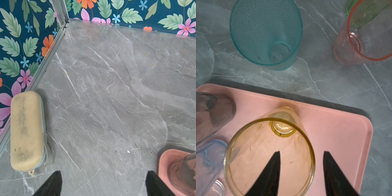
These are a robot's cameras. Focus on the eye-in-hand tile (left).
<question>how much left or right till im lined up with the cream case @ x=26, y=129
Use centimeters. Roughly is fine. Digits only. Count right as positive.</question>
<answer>-17</answer>
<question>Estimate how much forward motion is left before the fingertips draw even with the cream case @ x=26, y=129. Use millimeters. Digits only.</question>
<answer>169</answer>
